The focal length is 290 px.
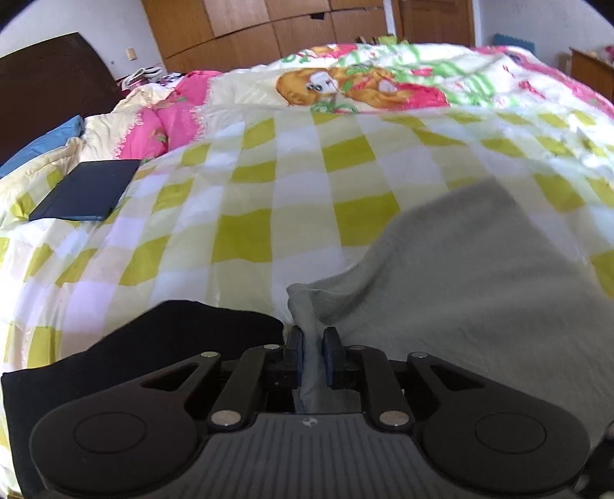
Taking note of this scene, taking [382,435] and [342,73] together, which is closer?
[382,435]

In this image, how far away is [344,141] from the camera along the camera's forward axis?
1.041ft

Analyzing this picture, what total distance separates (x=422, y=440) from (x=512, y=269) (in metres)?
0.137

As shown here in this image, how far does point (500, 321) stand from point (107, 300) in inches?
11.91

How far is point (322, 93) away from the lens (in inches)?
20.49

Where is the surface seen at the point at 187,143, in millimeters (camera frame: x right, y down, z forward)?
(-223, -225, 458)

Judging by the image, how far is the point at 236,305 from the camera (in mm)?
196

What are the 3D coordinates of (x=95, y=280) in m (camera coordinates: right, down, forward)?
(-0.216, 0.015, 0.231)

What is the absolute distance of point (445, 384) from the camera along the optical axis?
74 mm

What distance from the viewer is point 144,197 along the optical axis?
33.9cm

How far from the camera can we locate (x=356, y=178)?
0.890ft

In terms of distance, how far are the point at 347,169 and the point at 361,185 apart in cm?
3.4

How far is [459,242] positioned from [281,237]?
5.33 inches

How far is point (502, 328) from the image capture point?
12.4 cm

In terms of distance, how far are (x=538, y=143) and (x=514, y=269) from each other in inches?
12.16

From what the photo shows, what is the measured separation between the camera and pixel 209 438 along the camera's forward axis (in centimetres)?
5.2

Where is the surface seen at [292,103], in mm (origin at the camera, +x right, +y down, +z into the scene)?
(-35, -349, 546)

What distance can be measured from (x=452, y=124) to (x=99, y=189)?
1.878 feet

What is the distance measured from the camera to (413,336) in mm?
140

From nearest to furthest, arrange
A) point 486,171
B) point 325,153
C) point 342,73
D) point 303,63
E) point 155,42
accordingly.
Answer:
point 486,171 < point 325,153 < point 342,73 < point 303,63 < point 155,42

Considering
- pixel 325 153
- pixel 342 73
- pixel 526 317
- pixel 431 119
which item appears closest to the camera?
pixel 526 317

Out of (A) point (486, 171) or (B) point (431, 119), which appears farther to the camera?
(B) point (431, 119)

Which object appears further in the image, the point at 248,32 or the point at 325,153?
the point at 248,32
